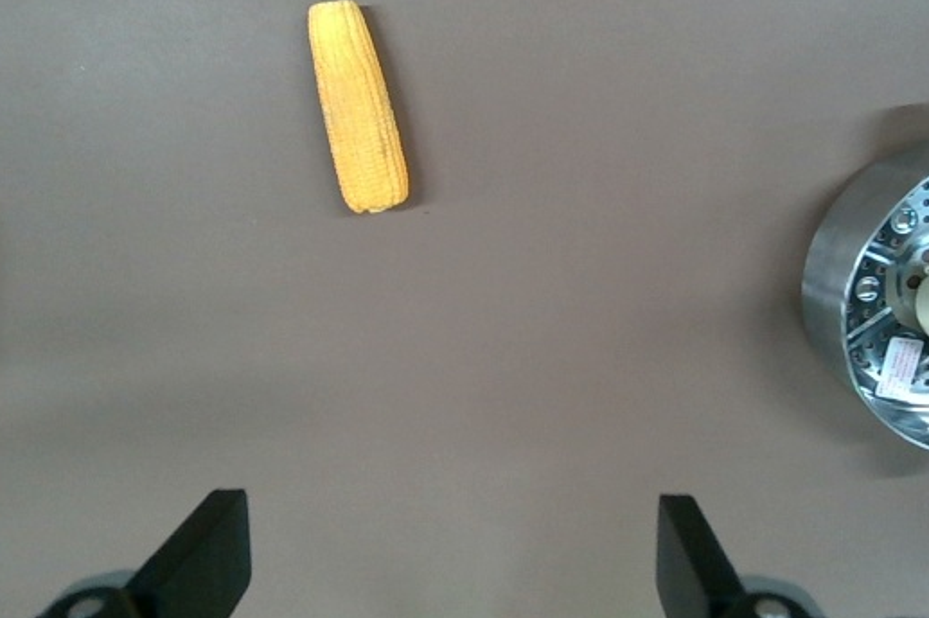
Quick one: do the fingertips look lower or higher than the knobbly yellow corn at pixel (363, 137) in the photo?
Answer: lower
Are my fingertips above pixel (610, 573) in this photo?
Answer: yes
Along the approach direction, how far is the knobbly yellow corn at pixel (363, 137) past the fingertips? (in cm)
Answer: 35.6 cm
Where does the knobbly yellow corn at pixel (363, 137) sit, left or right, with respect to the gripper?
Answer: left
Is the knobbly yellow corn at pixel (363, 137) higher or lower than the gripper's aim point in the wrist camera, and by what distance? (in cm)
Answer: up by 10.7 cm
